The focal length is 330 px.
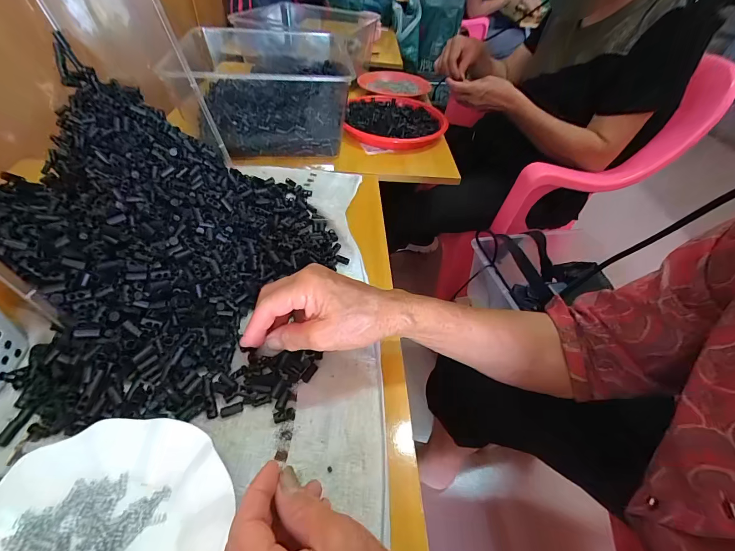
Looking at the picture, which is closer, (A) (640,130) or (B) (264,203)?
(B) (264,203)

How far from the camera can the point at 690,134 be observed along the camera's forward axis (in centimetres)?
64.5

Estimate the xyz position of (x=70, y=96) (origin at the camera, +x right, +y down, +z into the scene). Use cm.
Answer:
(-36.6, -22.1, 40.8)

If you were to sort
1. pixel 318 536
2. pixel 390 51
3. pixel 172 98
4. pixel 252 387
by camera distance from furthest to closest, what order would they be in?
pixel 390 51 > pixel 172 98 > pixel 252 387 > pixel 318 536

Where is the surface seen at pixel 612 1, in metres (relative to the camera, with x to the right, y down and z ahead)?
(0.477, -0.533, 0.643)

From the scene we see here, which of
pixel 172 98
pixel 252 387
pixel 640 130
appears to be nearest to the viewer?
pixel 252 387

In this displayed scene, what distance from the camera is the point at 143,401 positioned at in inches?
11.56

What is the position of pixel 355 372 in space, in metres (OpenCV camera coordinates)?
(-0.012, 0.098, 0.334)

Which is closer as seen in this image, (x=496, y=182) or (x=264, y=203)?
(x=264, y=203)

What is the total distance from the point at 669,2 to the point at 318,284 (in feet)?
2.64

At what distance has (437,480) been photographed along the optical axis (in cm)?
69.7

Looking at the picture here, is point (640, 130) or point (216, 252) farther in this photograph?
point (640, 130)

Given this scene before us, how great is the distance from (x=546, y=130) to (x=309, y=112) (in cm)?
50.6

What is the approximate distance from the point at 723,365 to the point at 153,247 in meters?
0.49

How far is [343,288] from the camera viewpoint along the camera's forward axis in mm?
271

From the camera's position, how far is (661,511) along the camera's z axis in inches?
10.38

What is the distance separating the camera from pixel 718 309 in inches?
9.36

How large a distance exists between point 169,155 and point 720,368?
56.2 centimetres

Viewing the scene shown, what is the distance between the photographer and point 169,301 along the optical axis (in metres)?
0.34

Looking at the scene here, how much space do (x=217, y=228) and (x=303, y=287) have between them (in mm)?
195

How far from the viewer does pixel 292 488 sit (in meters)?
0.22

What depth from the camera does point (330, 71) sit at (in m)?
0.70

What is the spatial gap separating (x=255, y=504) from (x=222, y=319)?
0.20 meters
